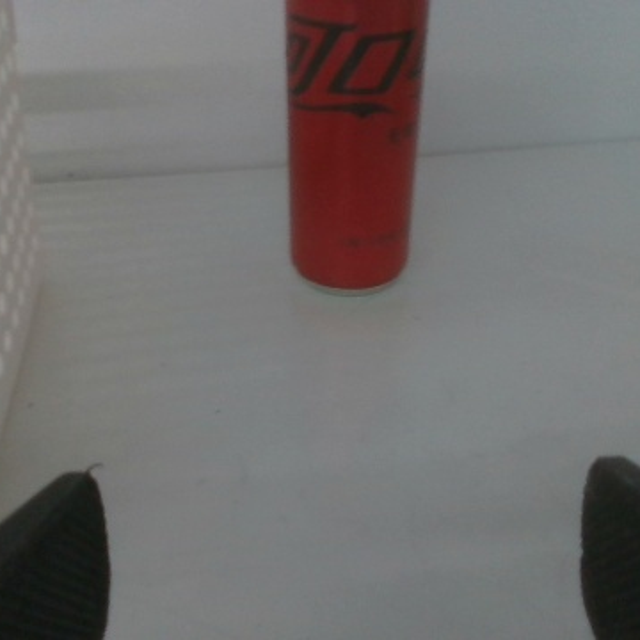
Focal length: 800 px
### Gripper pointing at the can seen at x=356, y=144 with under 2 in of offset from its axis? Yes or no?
yes

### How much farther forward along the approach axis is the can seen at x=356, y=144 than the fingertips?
0.220 m

